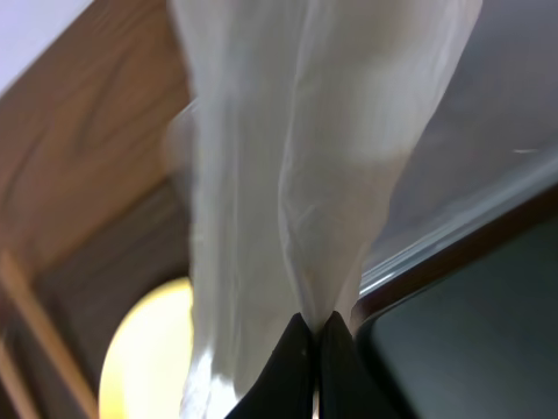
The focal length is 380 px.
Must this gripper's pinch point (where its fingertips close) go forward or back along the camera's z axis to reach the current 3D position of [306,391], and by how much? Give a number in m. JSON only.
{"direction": "back", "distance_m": 0.030}

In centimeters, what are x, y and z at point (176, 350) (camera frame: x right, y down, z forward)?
(-8.1, 11.2, 30.8)

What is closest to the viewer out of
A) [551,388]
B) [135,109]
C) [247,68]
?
[551,388]

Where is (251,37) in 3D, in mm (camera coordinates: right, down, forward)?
(-20, -133, 293)

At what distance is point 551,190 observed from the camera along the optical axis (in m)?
0.225

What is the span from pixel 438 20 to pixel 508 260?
165mm

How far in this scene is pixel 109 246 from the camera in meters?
0.338

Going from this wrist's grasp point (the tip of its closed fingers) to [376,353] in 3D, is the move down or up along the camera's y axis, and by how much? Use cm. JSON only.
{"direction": "down", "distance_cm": 6.7}

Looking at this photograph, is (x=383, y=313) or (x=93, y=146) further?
(x=93, y=146)

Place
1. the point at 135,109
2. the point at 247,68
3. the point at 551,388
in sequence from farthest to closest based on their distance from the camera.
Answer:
the point at 135,109, the point at 247,68, the point at 551,388

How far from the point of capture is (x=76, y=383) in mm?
342

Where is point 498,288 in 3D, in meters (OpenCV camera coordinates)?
(0.144, 0.052, 0.235)

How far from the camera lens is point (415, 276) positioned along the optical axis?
0.827 feet

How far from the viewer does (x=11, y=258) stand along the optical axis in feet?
1.237

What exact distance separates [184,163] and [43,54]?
0.189 m

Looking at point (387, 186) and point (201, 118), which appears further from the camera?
point (201, 118)

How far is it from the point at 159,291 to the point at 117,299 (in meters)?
0.043

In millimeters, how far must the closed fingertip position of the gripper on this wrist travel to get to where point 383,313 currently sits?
181

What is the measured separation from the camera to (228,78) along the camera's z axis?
30.0 centimetres

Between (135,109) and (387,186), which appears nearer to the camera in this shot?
(387,186)

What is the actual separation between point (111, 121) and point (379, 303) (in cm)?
27.4

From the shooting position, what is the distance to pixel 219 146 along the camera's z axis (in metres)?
0.301

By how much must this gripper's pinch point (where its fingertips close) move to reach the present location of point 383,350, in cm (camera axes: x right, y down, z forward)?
(6.5, 6.4, 16.4)

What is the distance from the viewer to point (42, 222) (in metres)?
0.366

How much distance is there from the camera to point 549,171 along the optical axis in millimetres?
225

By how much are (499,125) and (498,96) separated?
0.020m

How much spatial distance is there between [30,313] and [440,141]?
1.253 feet
